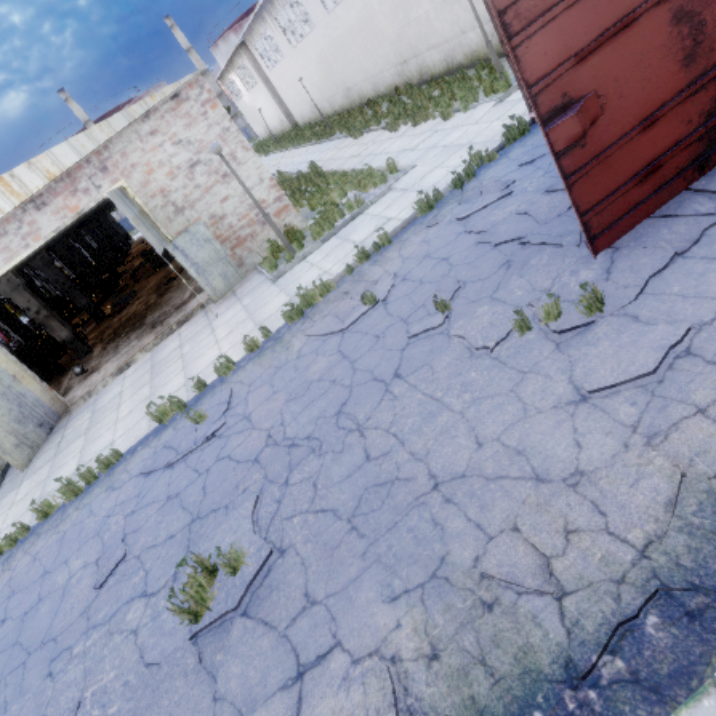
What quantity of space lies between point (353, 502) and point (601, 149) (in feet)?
15.6

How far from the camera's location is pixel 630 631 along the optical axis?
3.15 metres

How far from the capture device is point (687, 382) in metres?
4.23

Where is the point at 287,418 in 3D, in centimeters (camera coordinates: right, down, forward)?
(-104, 90, 762)

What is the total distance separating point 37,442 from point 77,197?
6685 mm

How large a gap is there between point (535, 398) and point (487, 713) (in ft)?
9.08

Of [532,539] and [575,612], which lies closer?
[575,612]

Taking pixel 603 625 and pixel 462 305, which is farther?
pixel 462 305

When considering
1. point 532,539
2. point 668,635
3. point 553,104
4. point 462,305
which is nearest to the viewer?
point 668,635

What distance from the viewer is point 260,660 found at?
180 inches

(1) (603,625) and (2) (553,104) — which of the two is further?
(2) (553,104)

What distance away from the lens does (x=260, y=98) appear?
161 feet

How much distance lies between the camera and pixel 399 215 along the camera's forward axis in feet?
38.6

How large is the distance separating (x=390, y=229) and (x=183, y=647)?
348 inches

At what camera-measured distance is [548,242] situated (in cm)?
697

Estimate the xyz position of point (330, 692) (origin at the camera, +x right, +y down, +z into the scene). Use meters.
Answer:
(-0.21, 2.58, 3.96)

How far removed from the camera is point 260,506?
6.35 m

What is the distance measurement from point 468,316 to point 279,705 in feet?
15.7

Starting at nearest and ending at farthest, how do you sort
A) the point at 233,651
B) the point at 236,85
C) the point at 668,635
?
1. the point at 668,635
2. the point at 233,651
3. the point at 236,85

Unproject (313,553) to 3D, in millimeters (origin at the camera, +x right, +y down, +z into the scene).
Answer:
(-452, 1987, 5229)

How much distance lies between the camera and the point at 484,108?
14.4 m

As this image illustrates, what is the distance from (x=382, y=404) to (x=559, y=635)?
353 cm

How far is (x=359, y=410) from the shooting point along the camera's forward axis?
6689 mm
